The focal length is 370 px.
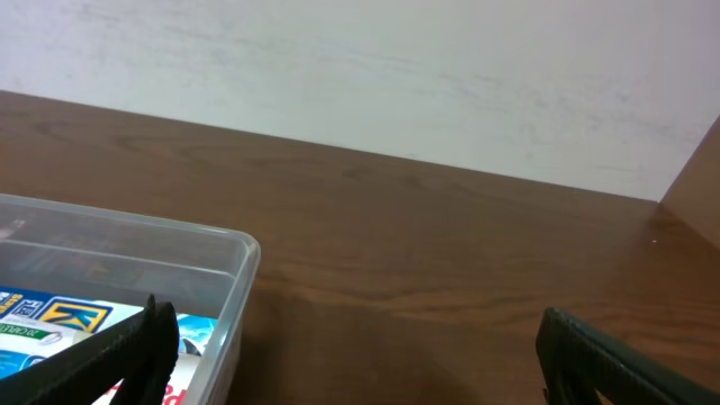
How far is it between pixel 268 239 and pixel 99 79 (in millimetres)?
434

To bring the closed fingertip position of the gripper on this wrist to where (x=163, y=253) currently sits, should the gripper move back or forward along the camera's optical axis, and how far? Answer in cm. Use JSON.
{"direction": "forward", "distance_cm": 15.4}

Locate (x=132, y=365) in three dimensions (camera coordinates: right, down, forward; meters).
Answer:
(-0.048, 0.035, 0.078)

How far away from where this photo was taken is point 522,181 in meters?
0.617

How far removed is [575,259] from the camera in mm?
442

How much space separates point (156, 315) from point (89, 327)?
0.630 feet

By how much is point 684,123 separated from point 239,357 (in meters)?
0.710

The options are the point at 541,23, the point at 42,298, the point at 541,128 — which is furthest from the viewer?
the point at 541,128

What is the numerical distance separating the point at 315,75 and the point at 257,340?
0.401 metres

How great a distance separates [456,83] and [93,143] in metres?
0.523

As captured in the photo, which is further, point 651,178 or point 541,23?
point 651,178

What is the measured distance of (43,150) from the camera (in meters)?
0.465

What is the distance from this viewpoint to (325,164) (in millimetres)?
555

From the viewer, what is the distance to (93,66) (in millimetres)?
564

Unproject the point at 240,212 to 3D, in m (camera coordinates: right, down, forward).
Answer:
(-0.133, 0.013, 0.418)

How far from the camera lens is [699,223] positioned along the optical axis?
0.563 metres

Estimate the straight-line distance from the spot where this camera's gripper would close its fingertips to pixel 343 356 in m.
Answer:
0.204

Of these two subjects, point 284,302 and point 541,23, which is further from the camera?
point 541,23

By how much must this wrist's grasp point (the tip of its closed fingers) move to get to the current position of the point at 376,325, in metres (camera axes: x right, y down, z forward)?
(0.017, 0.071, 0.216)

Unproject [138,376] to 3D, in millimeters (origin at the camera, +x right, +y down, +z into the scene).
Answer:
(-50, 40, 82)

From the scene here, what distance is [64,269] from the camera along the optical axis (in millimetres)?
263

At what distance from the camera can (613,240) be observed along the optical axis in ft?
1.632

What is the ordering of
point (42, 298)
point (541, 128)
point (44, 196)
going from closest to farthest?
1. point (42, 298)
2. point (44, 196)
3. point (541, 128)

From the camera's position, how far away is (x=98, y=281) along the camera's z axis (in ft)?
0.871

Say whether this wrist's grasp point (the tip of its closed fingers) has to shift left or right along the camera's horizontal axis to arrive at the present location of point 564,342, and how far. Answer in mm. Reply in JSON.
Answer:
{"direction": "right", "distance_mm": 48}

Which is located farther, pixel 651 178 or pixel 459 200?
pixel 651 178

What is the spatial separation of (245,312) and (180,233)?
0.096 meters
